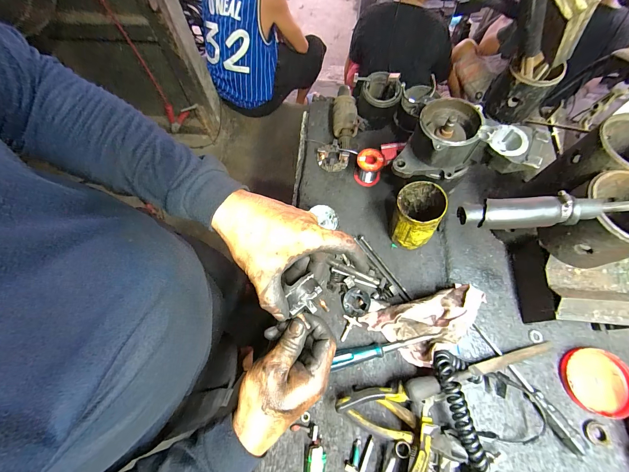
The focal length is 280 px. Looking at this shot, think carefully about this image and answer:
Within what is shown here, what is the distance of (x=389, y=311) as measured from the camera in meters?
0.432

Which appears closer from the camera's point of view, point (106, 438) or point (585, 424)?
point (106, 438)

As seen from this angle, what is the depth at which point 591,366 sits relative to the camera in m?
0.415

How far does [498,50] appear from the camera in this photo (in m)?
1.284

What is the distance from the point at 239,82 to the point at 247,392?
4.584 ft

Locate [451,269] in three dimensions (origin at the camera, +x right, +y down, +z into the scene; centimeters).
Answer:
(23.8, 5.8, 49.1)

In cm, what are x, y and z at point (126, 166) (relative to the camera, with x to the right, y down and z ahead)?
(-18.3, -6.8, 27.5)

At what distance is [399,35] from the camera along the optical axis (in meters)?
1.209

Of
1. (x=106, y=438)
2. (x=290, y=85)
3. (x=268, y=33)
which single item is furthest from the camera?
(x=290, y=85)

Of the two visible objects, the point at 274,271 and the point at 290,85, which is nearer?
the point at 274,271

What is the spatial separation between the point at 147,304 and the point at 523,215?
365 millimetres

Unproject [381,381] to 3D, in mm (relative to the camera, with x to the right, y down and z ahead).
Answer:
(104, 224, 436)

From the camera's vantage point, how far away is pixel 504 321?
0.455 m

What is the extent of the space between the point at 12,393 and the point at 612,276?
64.9 cm

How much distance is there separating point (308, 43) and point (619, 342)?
151.7 centimetres

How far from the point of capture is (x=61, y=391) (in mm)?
192

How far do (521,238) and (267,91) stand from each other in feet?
4.176

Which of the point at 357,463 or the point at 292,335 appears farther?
the point at 357,463

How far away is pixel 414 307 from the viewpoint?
1.340 ft

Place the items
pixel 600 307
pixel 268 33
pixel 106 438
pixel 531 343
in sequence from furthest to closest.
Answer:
pixel 268 33
pixel 531 343
pixel 600 307
pixel 106 438

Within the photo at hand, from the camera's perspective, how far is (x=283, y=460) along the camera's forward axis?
399mm

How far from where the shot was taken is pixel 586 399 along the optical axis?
401mm

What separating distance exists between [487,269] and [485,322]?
0.300ft
